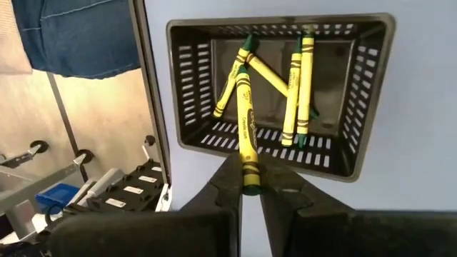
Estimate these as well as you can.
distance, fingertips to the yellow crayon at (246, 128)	1.9 cm
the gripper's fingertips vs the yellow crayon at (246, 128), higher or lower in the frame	lower
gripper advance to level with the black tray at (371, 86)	4.8 cm
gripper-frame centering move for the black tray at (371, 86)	right 7.9 cm, then up 2.9 cm
